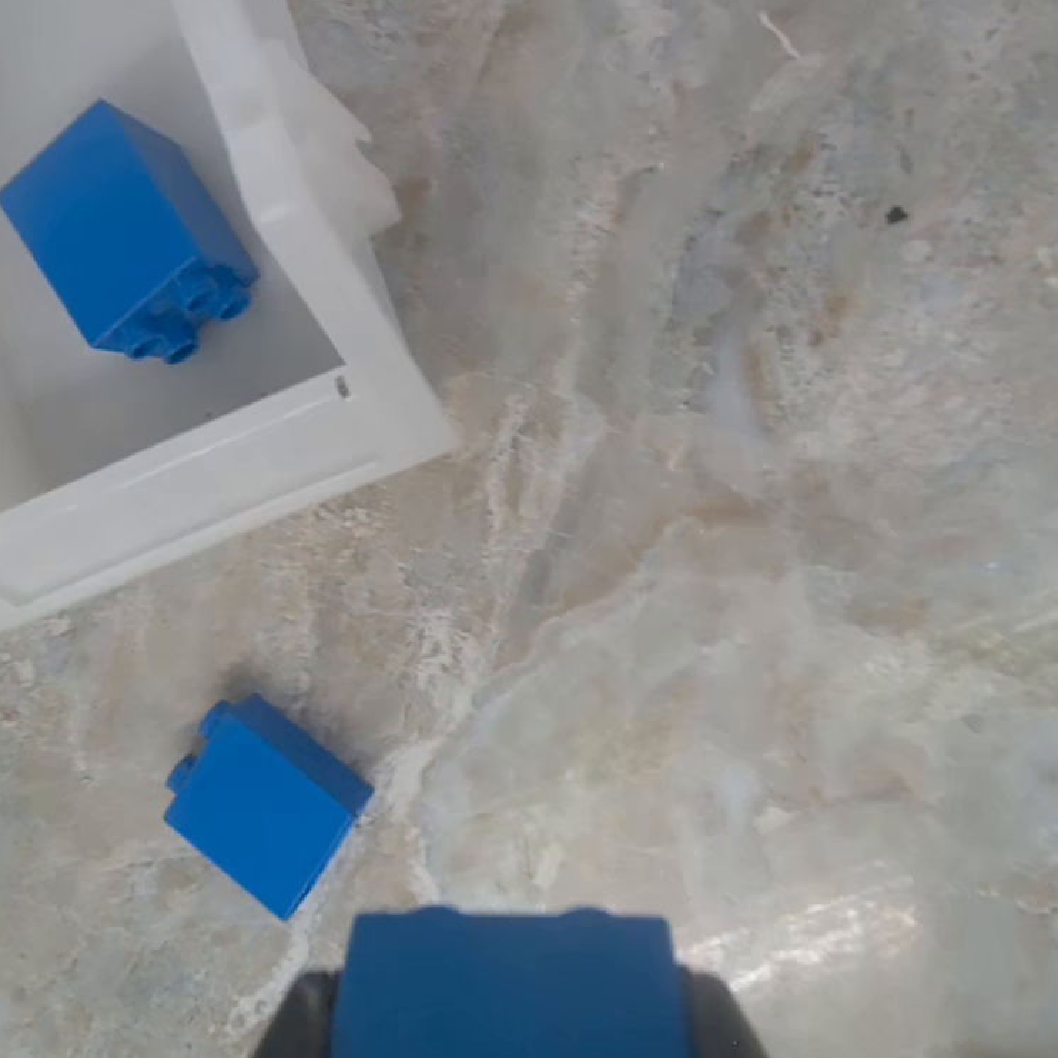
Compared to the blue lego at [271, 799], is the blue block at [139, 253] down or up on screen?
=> up
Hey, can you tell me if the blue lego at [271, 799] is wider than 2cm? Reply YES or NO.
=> YES
